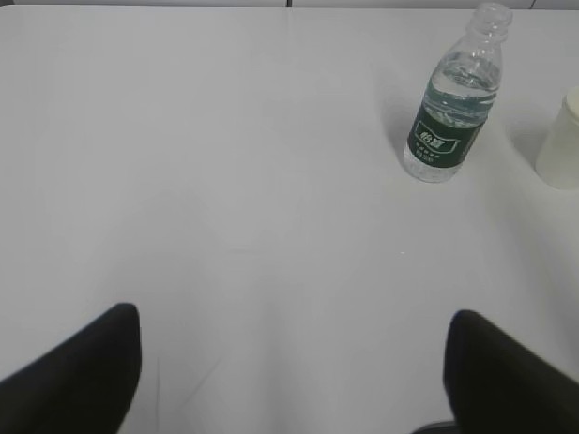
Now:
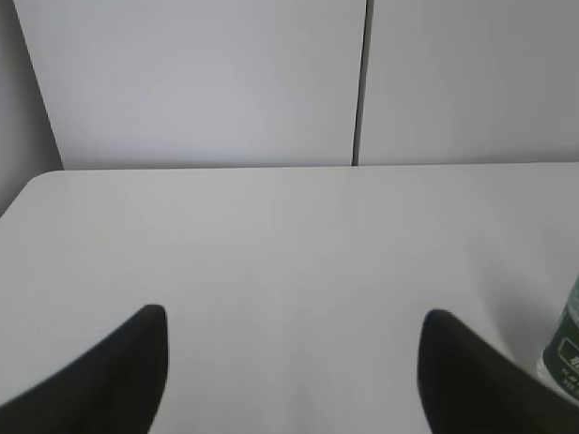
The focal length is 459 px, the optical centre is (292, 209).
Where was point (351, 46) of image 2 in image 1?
out of view
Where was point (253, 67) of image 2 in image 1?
out of view
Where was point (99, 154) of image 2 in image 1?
out of view
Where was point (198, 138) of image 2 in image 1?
out of view
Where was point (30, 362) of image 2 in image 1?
[137, 127]
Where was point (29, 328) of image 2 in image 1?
[132, 105]
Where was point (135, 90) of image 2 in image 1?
out of view
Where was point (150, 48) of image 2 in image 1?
out of view
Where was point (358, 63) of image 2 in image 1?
out of view
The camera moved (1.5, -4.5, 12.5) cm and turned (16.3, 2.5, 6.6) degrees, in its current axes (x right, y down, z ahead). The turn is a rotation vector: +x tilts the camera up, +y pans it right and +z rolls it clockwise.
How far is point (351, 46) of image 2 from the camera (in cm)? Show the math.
Match in image 1: out of view, so can't triangulate
Depth by eye ≈ 54.9 cm
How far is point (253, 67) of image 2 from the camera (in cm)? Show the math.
Match in image 1: out of view, so can't triangulate
Depth by eye ≈ 55.4 cm
